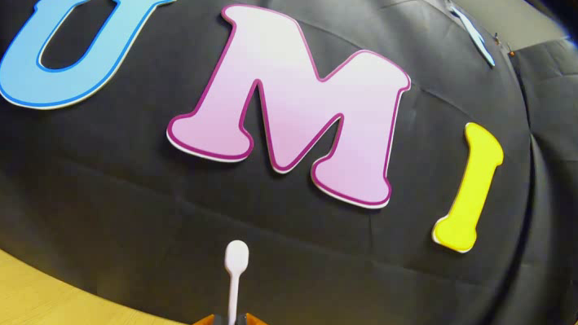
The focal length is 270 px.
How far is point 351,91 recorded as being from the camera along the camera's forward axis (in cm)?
40.0

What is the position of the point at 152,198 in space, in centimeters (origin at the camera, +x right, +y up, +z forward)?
(-18.3, -5.1, 31.3)

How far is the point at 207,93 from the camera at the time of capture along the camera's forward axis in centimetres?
33.5

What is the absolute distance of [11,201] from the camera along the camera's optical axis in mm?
241

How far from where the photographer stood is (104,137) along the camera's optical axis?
0.968 feet

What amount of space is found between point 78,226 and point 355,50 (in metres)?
0.558

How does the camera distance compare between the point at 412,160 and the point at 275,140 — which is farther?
the point at 412,160

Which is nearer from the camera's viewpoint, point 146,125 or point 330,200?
point 146,125

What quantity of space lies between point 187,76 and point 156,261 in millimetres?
305

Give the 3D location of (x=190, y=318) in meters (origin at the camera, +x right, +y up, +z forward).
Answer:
(-0.149, -0.284, 0.328)

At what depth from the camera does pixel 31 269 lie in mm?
249

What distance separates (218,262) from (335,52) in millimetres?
420

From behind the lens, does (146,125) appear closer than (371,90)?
Yes

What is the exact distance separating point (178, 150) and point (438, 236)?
0.485 metres

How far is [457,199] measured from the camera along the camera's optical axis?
44.8 centimetres

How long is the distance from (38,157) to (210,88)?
29.3cm

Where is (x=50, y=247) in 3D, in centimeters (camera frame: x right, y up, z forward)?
(-37.6, -14.1, 26.6)

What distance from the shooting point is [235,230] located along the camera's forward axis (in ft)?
1.115

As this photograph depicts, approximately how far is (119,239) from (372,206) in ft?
1.265

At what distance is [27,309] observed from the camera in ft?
0.508

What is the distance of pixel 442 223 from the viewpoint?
0.432m
